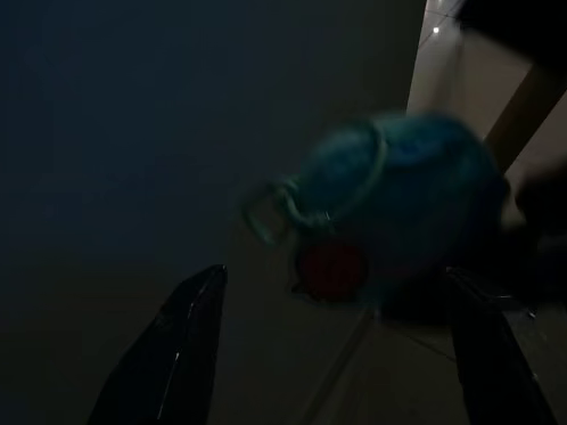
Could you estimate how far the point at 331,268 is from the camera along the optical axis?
149 mm

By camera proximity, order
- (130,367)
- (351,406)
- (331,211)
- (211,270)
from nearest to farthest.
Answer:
(130,367) < (211,270) < (331,211) < (351,406)

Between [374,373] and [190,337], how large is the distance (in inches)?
31.69

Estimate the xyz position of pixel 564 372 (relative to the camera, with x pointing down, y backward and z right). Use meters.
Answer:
(0.025, -0.069, 0.045)

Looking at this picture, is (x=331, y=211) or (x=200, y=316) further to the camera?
(x=331, y=211)

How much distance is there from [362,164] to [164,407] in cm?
9.3

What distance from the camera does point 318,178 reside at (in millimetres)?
145

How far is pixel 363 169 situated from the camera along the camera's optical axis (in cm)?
13.8

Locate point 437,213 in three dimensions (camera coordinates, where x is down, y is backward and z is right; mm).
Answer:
(0, -140, 48)

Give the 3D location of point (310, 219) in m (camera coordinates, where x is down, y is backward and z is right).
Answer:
(0.002, -0.143, 0.009)

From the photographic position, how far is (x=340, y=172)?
0.462 ft

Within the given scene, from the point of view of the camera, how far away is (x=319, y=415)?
791 millimetres

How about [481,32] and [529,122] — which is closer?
[481,32]

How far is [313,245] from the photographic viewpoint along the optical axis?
0.478ft

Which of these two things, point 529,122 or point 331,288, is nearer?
point 331,288

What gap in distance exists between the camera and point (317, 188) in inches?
5.67

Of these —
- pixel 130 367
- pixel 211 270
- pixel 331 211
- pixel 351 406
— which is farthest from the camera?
pixel 351 406

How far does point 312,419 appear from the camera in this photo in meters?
0.786

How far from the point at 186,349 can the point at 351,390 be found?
80.0 centimetres

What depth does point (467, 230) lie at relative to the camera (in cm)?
14.5

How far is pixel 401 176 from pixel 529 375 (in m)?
0.077

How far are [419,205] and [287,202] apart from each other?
0.042 meters

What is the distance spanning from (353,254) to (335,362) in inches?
27.13
